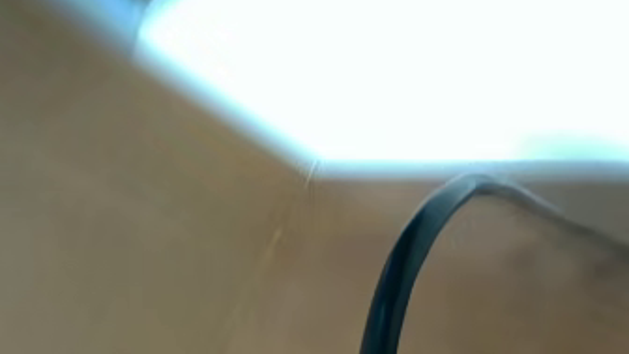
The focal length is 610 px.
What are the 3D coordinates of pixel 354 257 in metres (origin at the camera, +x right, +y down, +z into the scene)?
(0.055, 0.109, 0.810)

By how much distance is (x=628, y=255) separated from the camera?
479mm

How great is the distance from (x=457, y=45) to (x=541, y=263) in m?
0.214

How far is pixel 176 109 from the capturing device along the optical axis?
960mm

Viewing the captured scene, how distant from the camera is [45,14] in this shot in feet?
2.947

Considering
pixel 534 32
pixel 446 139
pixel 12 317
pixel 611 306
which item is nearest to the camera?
pixel 534 32

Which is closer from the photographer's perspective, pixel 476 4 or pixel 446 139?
pixel 476 4

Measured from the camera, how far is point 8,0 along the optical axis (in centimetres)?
88.2

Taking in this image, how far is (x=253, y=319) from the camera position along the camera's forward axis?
0.957 meters

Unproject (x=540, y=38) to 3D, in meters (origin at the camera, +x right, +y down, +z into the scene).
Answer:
(0.159, -0.097, 0.427)

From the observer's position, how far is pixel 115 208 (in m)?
0.921

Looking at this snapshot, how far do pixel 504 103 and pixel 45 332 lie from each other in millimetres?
716

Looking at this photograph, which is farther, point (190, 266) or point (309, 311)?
point (190, 266)

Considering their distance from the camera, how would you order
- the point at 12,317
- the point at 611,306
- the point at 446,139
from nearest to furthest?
the point at 611,306
the point at 446,139
the point at 12,317

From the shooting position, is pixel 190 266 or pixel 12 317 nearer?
pixel 12 317

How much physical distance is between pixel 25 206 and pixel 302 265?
0.401m

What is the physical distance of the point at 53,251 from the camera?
888 mm

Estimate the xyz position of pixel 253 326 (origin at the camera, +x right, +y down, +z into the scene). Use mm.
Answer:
(-94, 235, 942)

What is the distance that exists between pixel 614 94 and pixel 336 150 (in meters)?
0.522

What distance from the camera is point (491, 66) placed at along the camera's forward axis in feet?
1.609

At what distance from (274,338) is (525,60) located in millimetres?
565

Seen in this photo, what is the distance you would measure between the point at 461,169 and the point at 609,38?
33.1 centimetres

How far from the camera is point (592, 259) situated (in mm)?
506
